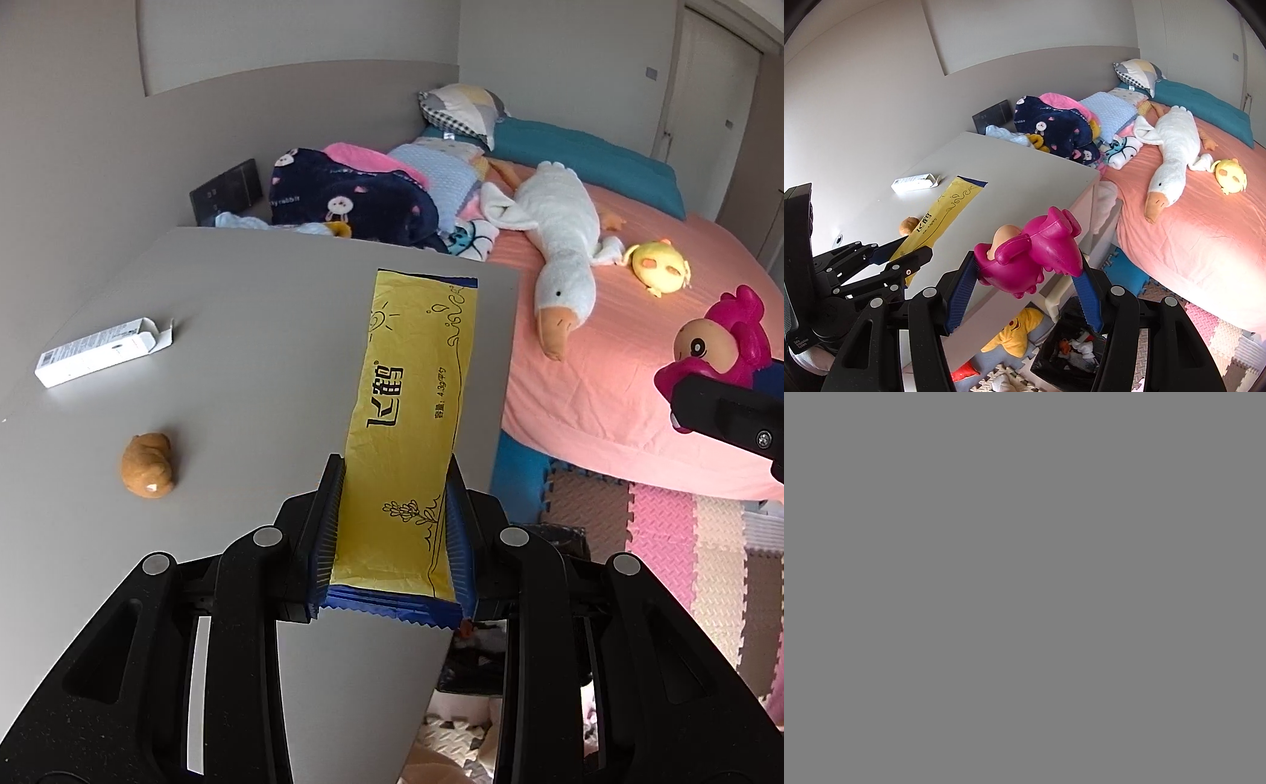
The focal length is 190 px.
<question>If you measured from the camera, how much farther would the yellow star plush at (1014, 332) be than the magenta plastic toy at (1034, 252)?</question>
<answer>604 mm, approximately.</answer>
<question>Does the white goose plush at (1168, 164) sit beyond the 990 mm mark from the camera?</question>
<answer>nope</answer>
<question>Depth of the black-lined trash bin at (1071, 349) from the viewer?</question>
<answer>Estimated at 618 mm.</answer>
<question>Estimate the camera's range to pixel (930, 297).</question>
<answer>It's about 67 mm away.</answer>
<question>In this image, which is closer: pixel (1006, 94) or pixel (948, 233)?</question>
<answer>Pixel (948, 233) is in front.</answer>
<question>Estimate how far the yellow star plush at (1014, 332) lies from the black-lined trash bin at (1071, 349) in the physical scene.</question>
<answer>Roughly 267 mm.</answer>
